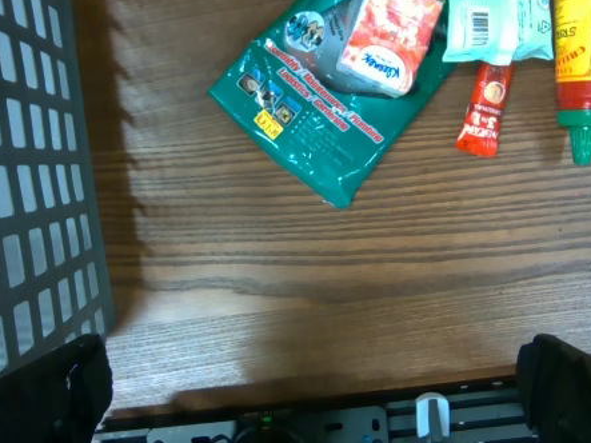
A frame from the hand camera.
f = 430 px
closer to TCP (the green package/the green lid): the green package
